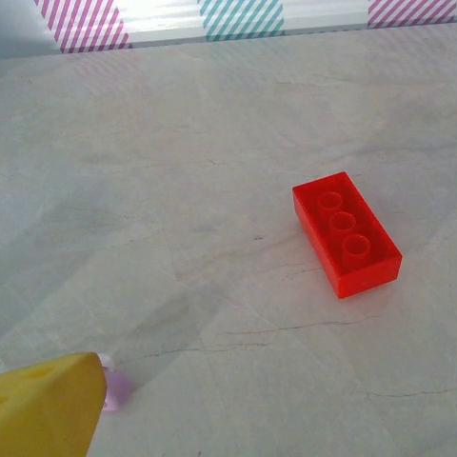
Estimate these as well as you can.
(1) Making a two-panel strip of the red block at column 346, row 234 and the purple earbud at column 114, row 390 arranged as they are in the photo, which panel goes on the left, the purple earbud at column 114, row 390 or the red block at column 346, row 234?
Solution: the purple earbud
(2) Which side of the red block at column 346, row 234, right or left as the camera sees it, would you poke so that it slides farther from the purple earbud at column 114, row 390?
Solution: left
